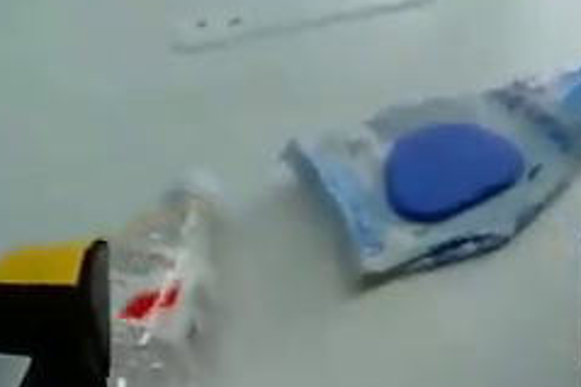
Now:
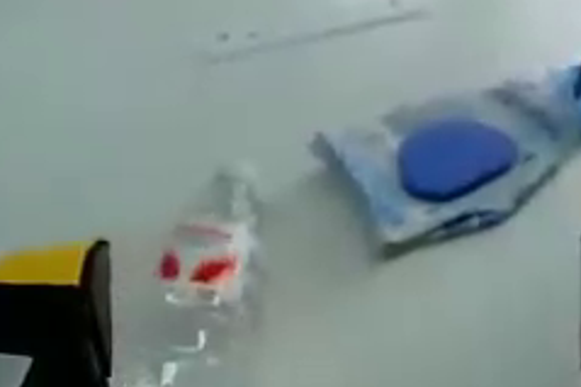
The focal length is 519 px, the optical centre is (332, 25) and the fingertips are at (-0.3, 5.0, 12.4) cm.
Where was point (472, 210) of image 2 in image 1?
[467, 234]
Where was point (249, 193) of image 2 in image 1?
[206, 212]
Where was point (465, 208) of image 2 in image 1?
[459, 231]
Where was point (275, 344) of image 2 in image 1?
out of view
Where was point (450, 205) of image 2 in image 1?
[442, 227]
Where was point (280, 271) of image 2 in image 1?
[239, 302]
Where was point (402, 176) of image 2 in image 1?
[388, 190]
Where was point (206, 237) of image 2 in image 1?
[147, 263]
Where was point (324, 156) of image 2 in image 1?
[297, 168]
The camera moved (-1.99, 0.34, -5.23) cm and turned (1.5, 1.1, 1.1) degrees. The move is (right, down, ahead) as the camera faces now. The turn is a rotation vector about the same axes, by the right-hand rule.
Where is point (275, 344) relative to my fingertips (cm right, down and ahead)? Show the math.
In image 1: out of view, so can't triangulate
Estimated depth ≈ 26.0 cm
Right of the camera ≈ -3.3 cm
Down from the camera ≈ 18.6 cm
Offset = (right, down, depth) − fingertips = (-3.3, 18.6, 26.0) − (-0.3, 5.0, 12.4) = (-3.0, 13.6, 13.6) cm
Would closing now pinch that exact spot? no
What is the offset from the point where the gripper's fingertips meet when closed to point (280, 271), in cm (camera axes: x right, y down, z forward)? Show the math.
In image 1: (239, 302)
Lens distortion: too large to triangulate
Estimated depth ≈ 30.8 cm
Right of the camera ≈ -3.4 cm
Down from the camera ≈ 15.9 cm
Offset = (right, down, depth) − fingertips = (-3.4, 15.9, 30.8) − (-0.3, 5.0, 12.4) = (-3.1, 10.9, 18.4) cm
Would closing now pinch that exact spot? no
